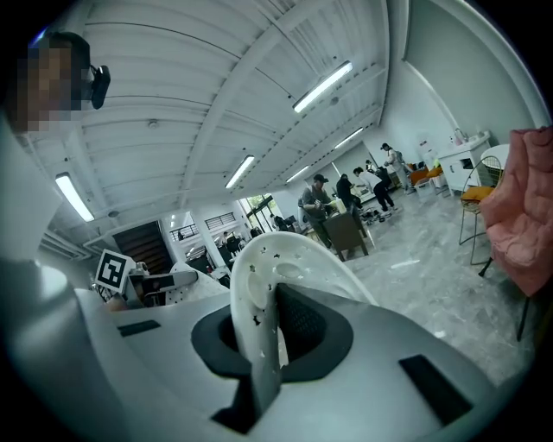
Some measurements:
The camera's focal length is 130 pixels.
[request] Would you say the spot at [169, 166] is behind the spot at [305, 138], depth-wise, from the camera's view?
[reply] nope
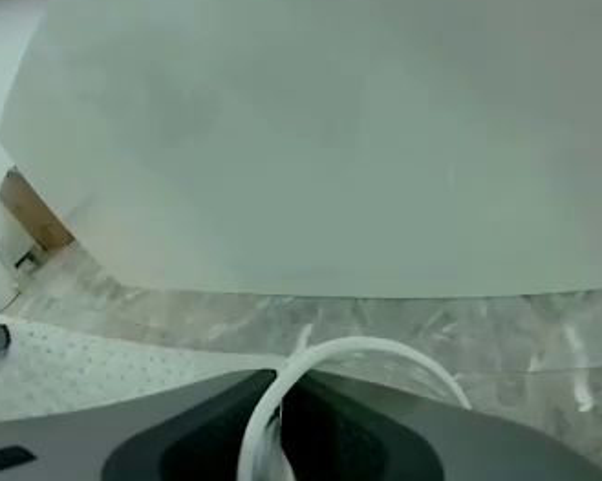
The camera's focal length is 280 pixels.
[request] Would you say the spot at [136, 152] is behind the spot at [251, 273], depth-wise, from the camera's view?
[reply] nope
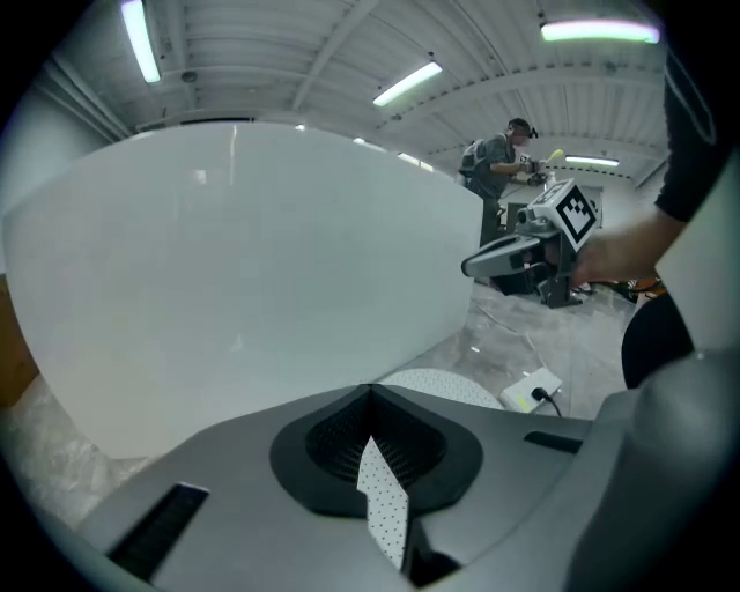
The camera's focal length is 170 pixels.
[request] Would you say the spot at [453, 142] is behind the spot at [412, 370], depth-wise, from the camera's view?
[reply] yep
